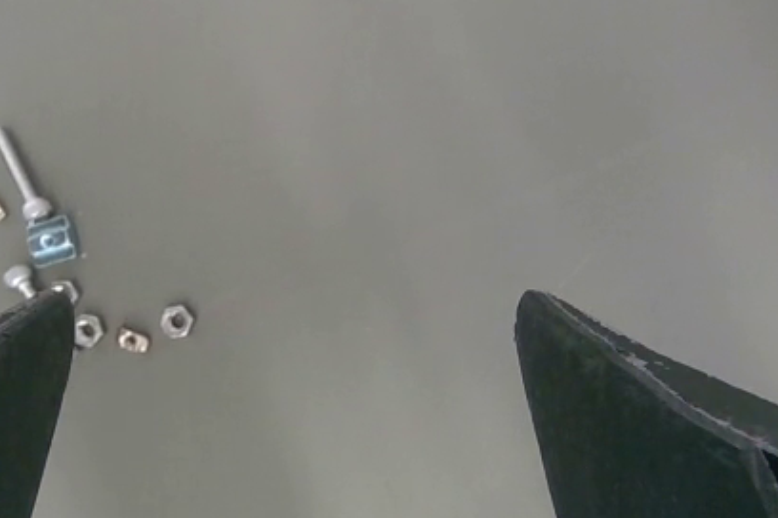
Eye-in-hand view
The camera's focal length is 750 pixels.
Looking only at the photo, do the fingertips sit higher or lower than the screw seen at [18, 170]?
The fingertips are lower in the photo.
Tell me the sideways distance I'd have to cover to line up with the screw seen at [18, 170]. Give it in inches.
5.1 in to the left, approximately.
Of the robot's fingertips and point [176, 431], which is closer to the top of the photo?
The robot's fingertips are nearer the top of the photo than point [176, 431].
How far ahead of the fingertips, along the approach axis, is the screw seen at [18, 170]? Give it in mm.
151 mm along the approach axis.
